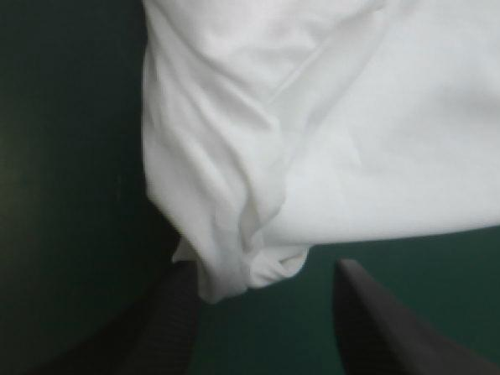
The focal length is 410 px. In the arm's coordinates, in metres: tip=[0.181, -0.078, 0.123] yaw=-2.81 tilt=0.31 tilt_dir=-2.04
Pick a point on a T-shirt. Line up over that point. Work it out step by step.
T-shirt: at (335, 135)
Going straight down, the gripper lands at: (240, 241)
Offset right in the image: about 0.036 m
Offset up in the image: about 0.042 m
Image right, in the arm's axes = (cos(yaw), sin(yaw)) = (cos(-2.81), sin(-2.81)) = (-0.946, -0.326)
Image up, in the arm's axes = (-sin(yaw), cos(yaw)) = (0.326, -0.946)
Move = offset right * image right + offset up * image up = 0.036 * (-0.946, -0.326) + 0.042 * (0.326, -0.946) = (-0.020, -0.051) m
New position = tip + move = (0.181, -0.078) + (-0.020, -0.051) = (0.161, -0.129) m
Distance to move = sqrt((-0.020)^2 + (-0.051)^2) = 0.055 m
Lined up before the move (within 0.02 m)? 0.055 >= 0.02, so no
